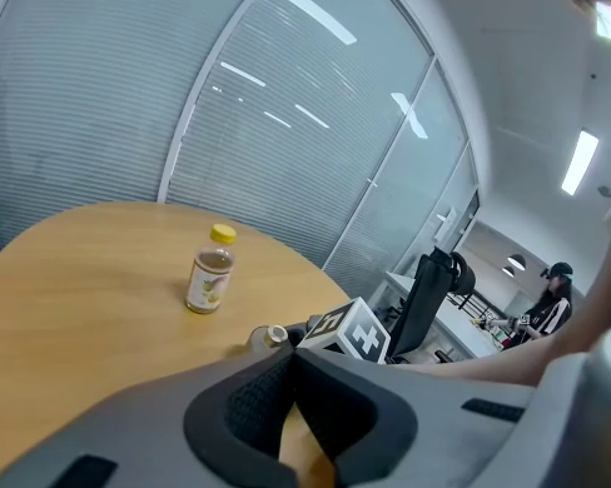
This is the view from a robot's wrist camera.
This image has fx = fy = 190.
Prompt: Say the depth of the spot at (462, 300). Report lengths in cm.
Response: Roughly 295.1 cm.

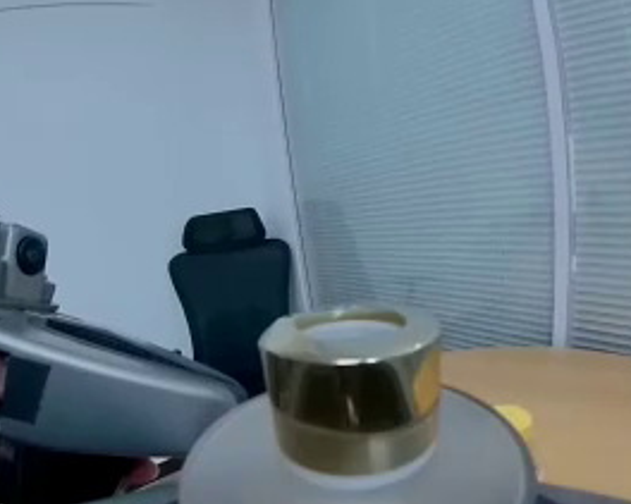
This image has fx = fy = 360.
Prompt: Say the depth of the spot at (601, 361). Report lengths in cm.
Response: Roughly 58.9 cm.

